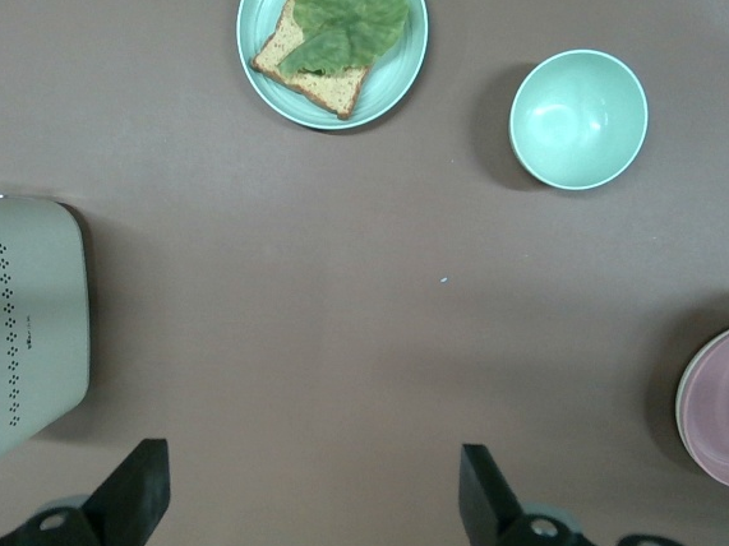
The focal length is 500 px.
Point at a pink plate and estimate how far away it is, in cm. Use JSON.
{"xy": [715, 385], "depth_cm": 54.0}
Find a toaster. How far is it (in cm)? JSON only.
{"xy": [12, 341], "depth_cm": 44.1}
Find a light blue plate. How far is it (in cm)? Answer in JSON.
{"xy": [391, 77], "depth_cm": 52.9}
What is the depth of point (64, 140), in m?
0.558
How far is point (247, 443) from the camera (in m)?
0.598
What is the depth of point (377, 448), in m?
0.593
